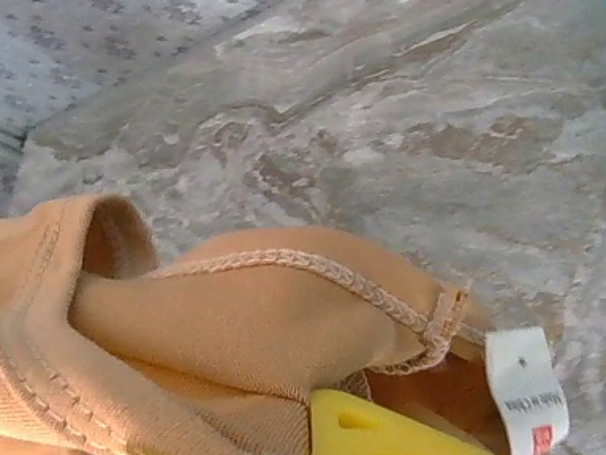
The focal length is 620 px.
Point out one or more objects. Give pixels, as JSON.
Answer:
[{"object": "small white tag", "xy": [527, 395]}]

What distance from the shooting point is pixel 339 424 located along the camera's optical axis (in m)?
0.083

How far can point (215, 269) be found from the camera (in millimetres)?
99

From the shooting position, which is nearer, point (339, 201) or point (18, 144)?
point (339, 201)

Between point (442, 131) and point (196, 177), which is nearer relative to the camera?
point (442, 131)

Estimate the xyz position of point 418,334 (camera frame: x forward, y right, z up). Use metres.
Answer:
(0.103, 0.019, -0.017)

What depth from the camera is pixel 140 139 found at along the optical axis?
2.350 ft

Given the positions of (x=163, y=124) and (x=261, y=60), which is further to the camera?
(x=163, y=124)

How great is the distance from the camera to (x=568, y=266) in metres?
0.379

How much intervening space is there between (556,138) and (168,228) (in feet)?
1.255

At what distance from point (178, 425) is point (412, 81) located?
0.458m

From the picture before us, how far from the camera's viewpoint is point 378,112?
50.7 centimetres

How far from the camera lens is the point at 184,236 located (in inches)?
24.03

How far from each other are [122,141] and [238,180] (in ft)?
0.733

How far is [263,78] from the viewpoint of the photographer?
613 mm

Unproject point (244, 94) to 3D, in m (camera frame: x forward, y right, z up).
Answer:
(0.624, -0.060, 0.137)

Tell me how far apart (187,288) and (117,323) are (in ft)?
0.038

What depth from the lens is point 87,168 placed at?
768mm
